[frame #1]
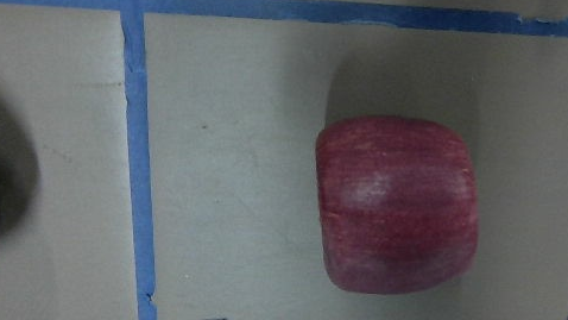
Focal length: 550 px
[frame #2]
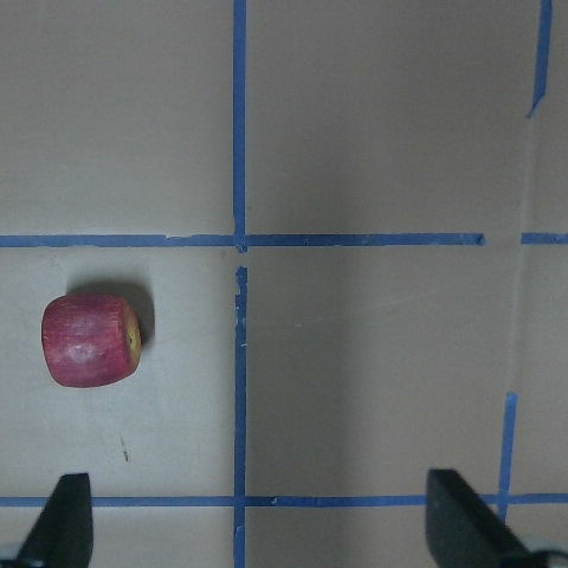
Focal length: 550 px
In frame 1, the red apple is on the right.
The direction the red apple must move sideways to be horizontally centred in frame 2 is right.
